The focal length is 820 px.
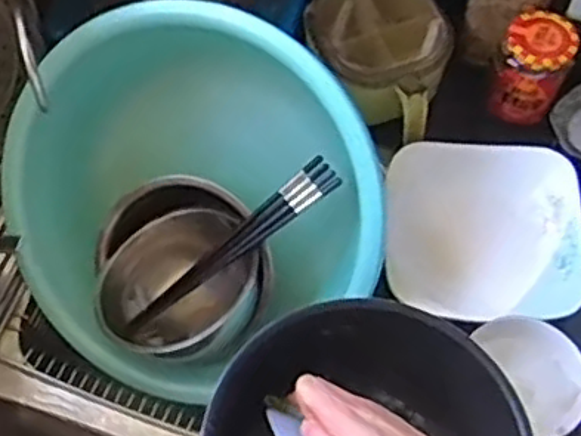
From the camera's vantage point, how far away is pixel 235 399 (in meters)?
0.595

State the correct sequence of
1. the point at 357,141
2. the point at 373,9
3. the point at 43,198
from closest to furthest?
the point at 357,141 < the point at 43,198 < the point at 373,9

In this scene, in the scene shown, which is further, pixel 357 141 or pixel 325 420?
pixel 357 141

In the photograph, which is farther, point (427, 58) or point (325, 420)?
point (427, 58)

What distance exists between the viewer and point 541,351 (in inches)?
28.64

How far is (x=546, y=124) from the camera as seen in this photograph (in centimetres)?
87.8

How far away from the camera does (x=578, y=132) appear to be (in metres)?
0.855

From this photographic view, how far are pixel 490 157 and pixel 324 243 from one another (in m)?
0.190

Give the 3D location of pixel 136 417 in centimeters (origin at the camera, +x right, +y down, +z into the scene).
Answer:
(-14.9, 19.3, 78.2)

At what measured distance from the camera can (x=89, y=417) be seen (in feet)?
2.585

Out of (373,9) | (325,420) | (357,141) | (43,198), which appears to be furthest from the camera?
(373,9)

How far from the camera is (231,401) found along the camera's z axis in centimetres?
59.3

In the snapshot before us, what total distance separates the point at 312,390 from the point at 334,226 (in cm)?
22.7

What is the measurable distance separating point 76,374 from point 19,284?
11.5cm

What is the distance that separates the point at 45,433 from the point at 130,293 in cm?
22.9

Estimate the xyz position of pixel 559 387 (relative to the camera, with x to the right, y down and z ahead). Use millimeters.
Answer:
(232, 147, 717)

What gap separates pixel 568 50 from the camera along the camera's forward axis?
31.53 inches

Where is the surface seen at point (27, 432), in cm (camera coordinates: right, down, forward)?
(-30.3, 24.7, 92.5)

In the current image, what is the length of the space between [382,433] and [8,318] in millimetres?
449

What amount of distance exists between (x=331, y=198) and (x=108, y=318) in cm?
25.9

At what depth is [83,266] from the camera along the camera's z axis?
2.849 ft

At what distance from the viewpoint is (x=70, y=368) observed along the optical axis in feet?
2.675
